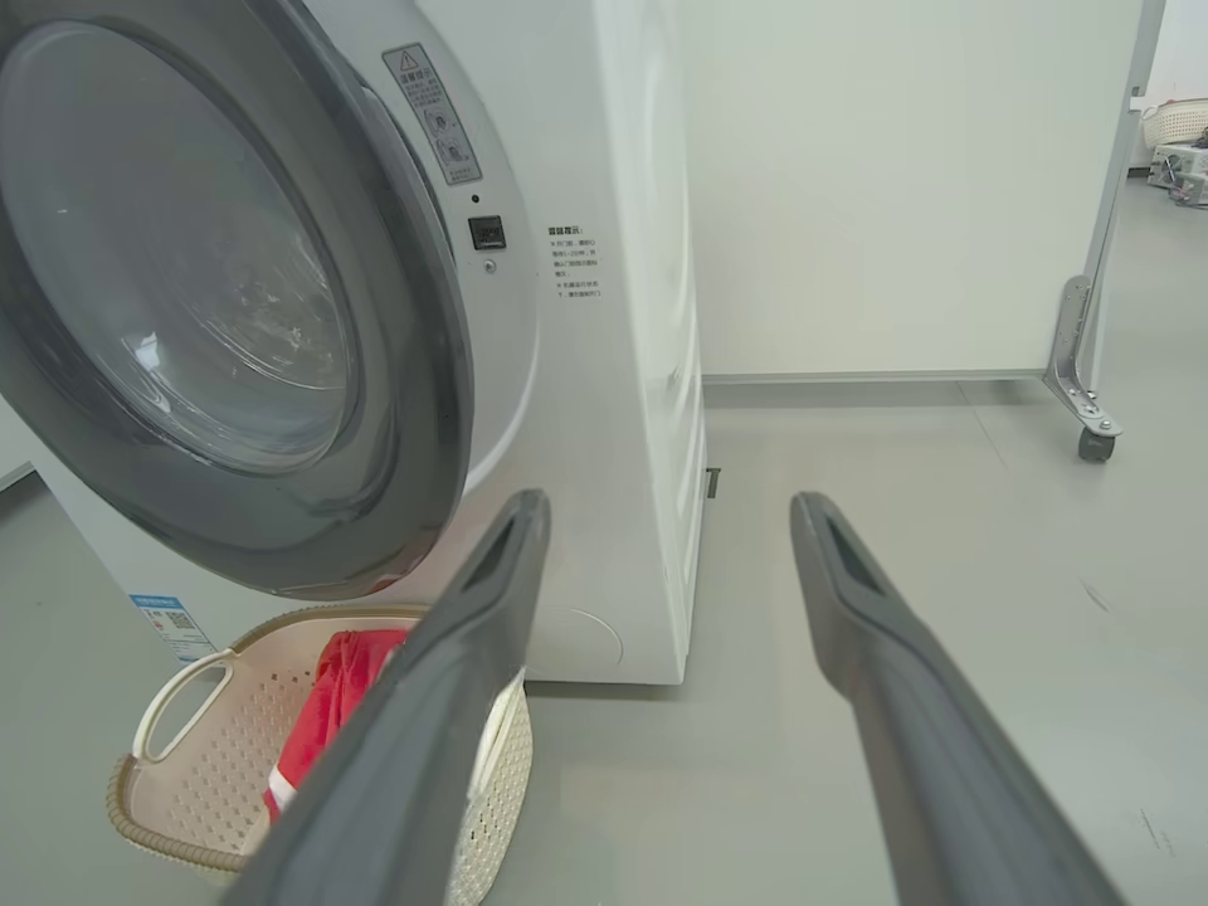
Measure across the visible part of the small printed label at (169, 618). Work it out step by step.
True size ~ 8.8 cm
Edges: (151, 595), (199, 656)
Size in pixels = sqrt((199 - 151)**2 + (656 - 595)**2) = 78 px
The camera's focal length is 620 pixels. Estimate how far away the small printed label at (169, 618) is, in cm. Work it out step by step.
Depth = focal length * true size / size in pixels = 620 * 8.8 / 78 = 69.9 cm
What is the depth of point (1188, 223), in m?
1.903
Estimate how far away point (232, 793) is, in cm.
53.2
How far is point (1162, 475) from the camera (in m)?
0.853
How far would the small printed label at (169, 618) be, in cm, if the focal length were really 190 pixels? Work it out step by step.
Depth = focal length * true size / size in pixels = 190 * 8.8 / 78 = 21.4 cm
